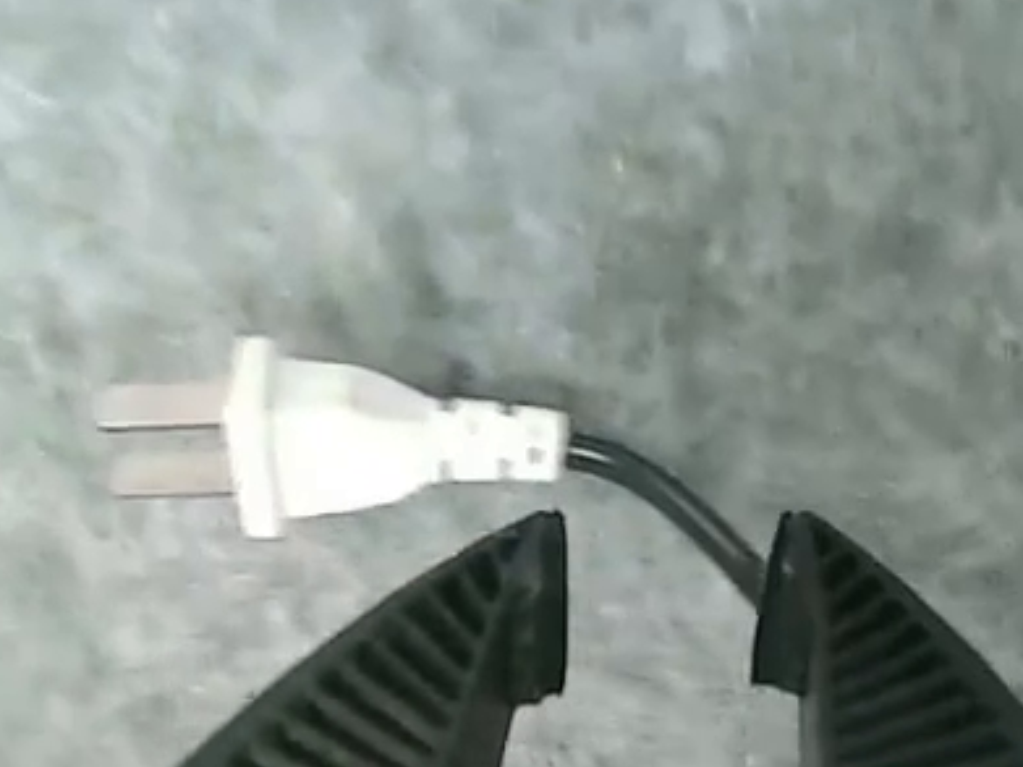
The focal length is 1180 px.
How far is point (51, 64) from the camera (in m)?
0.149
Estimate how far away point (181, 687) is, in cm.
15.6
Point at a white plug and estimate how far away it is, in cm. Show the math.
Location: (325, 435)
Endpoints: (311, 514), (348, 364)
Size in pixels = sqrt((348 - 311)^2 + (514 - 364)^2) = 154 px
Real size ≈ 1.9 cm
Depth = focal length * real size / size in pixels = 1180 * 1.9 / 154 = 14.6 cm
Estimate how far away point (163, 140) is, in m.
0.149
